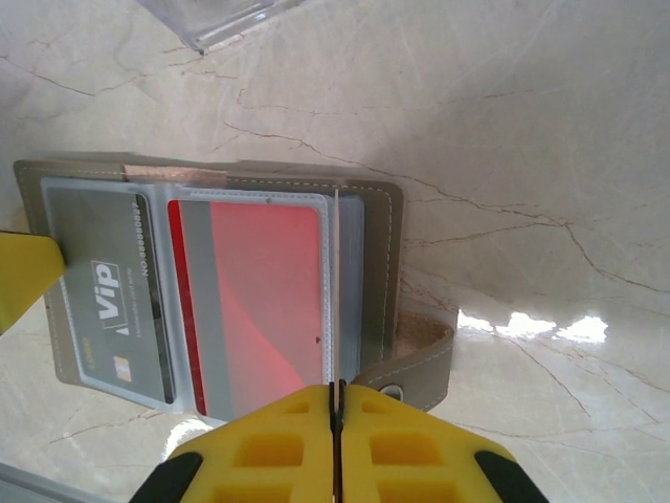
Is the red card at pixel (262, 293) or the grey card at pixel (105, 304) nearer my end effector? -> Of the grey card at pixel (105, 304) and the red card at pixel (262, 293), the fingertips are closer to the red card.
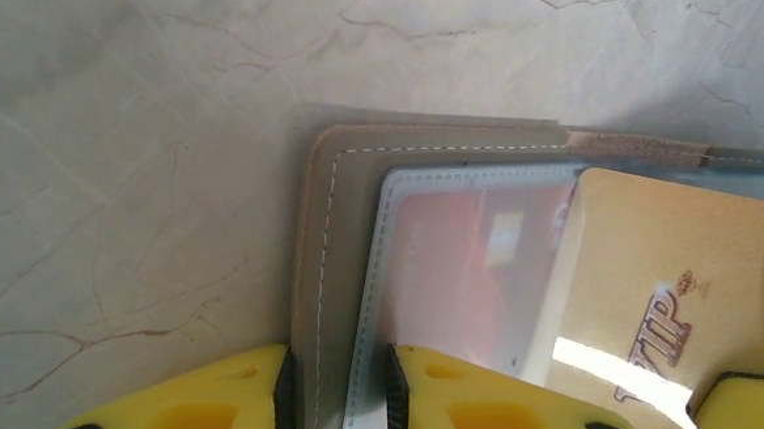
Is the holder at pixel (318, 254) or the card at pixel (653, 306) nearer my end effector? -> Of the card at pixel (653, 306) and the holder at pixel (318, 254), the fingertips are closer to the holder.
